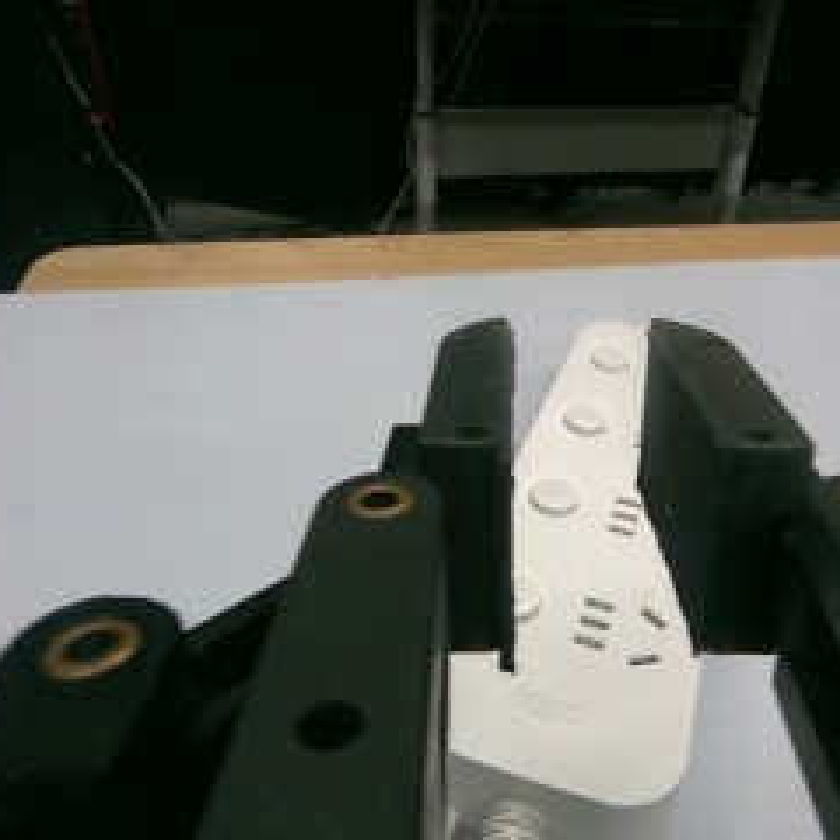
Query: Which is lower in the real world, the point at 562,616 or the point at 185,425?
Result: point at 185,425
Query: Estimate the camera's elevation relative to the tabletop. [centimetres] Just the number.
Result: 18.8
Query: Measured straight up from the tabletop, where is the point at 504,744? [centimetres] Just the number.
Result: 2.8
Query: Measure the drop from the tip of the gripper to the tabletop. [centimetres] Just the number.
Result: 12.2
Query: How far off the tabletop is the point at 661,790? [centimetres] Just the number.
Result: 2.7
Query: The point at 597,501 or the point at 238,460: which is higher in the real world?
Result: point at 597,501
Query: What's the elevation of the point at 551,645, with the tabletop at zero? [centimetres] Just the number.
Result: 2.8
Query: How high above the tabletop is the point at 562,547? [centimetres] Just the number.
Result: 2.8
